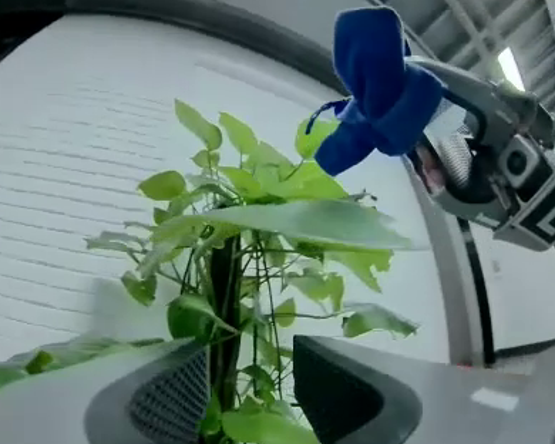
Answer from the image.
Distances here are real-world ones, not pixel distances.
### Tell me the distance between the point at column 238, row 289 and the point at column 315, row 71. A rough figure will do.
The distance from the point at column 238, row 289 to the point at column 315, row 71 is 247 cm.

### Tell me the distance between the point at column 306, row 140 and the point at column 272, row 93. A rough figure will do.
The distance from the point at column 306, row 140 to the point at column 272, row 93 is 131 cm.

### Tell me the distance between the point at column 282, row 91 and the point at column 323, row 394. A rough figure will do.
The distance from the point at column 282, row 91 to the point at column 323, row 394 is 178 cm.

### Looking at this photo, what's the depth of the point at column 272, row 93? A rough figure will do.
From the viewpoint of this photo, the point at column 272, row 93 is 150 cm away.

